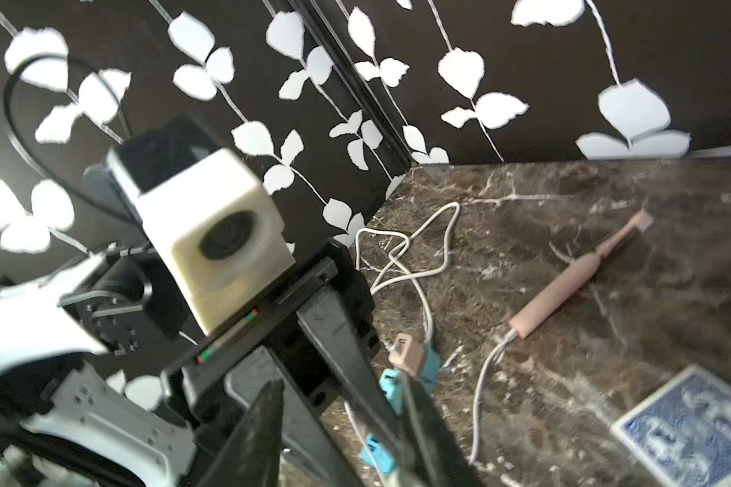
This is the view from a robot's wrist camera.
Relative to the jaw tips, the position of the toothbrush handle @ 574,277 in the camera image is higher.
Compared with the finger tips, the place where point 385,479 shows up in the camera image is lower.
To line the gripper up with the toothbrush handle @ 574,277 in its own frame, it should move 29.9 centimeters right and 15.8 centimeters down.
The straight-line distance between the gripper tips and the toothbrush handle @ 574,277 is 43.0 centimeters.
